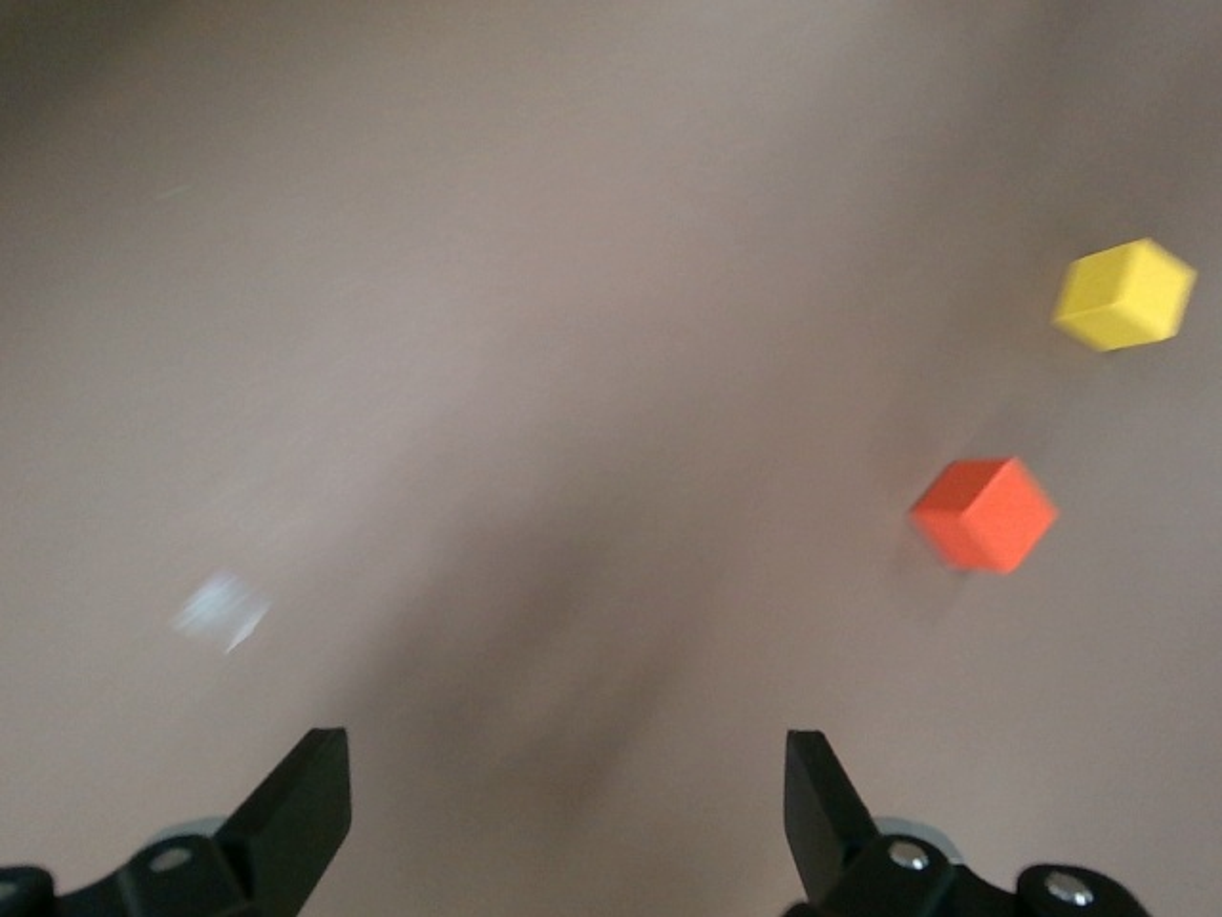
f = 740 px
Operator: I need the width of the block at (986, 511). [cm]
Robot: Around 7.4 cm, I'd say.
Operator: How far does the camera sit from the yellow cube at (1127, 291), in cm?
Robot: 46.8 cm from the camera.
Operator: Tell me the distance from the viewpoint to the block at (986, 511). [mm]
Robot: I'd estimate 432 mm.
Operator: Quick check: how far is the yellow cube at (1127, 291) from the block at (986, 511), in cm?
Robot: That's roughly 18.0 cm.
